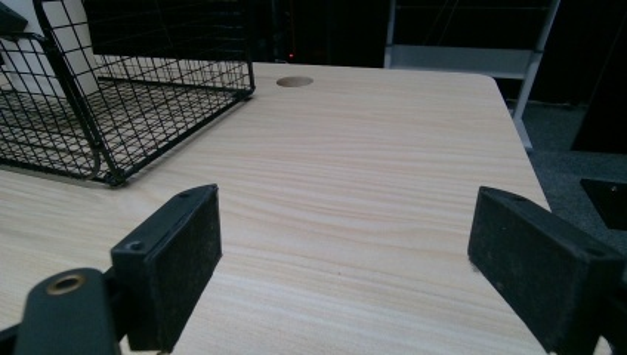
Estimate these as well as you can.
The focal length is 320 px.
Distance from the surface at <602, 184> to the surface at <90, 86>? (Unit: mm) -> 1671 millimeters.
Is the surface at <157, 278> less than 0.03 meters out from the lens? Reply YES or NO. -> NO.
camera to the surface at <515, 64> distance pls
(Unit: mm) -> 1703 millimeters.
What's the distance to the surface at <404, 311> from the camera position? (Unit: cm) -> 14.5 centimeters.
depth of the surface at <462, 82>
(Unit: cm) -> 40.0 centimeters.
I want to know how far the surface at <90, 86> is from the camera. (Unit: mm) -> 424 millimeters.
